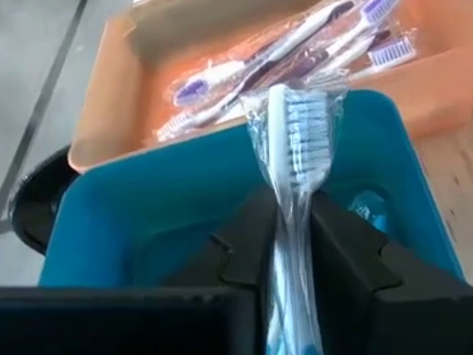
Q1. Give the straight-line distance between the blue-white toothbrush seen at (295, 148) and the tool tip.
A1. 0.7 in.

